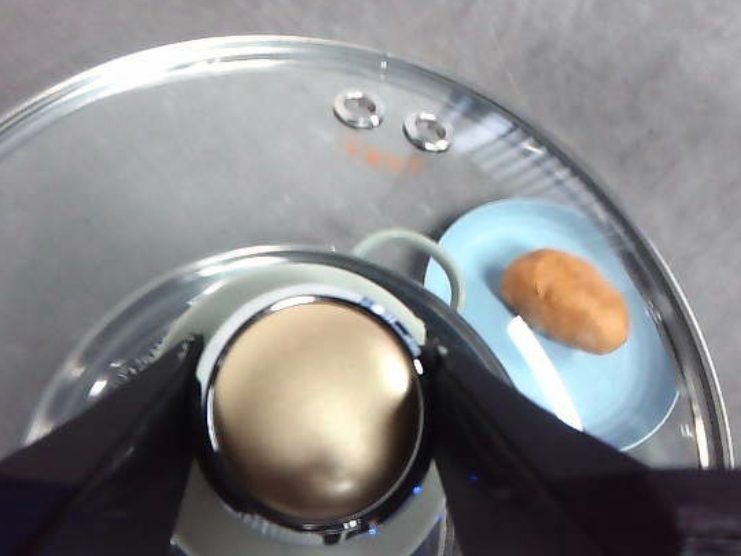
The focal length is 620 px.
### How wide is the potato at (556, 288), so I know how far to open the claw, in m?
0.060 m

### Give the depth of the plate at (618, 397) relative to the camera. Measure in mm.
459 mm

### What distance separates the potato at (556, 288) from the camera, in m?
0.441 m

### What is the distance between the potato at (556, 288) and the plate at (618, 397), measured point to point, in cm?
9.8 cm

